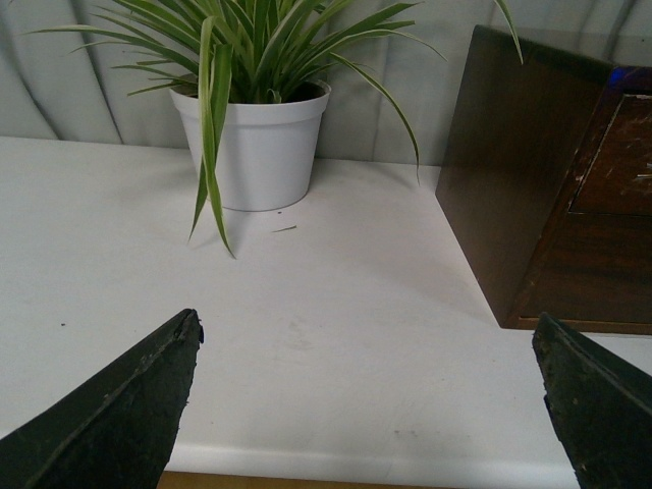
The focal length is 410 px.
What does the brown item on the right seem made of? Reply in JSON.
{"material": "wood"}
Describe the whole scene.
A green plant with long, narrow leaves stands in a white pot toward the back of a white surface, and a dark brown wooden piece is on the right. Pale, curtain-like fabric hangs behind them. Two dark gripper fingers reach in from the lower left and lower right, with nothing held between them.
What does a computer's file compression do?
It makes files take up less storage space by encoding their data more efficiently.
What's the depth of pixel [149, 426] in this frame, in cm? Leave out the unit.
7.7
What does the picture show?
A potted plant and a dark wooden piece with a drawer-like front sit on a white surface, with two dark gripper fingers in the foreground.
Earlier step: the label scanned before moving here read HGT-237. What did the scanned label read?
The scanned label read HGT-237.
